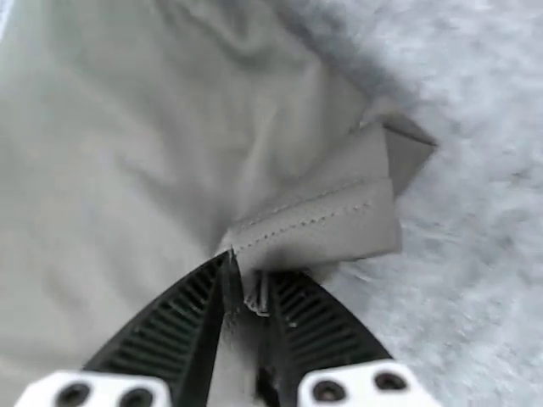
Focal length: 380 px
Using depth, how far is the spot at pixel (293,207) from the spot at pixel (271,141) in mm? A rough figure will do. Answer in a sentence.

The real-world distance between the spot at pixel (293,207) and the spot at pixel (271,141) is approximately 29 millimetres.

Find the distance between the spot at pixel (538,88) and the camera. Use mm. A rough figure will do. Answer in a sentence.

The spot at pixel (538,88) has a depth from the camera of 136 millimetres.

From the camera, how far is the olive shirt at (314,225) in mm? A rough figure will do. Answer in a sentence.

The distance from the camera to the olive shirt at (314,225) is 123 millimetres.

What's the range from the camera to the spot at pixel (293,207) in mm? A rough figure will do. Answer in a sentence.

From the viewpoint of this photo, the spot at pixel (293,207) is 125 millimetres away.

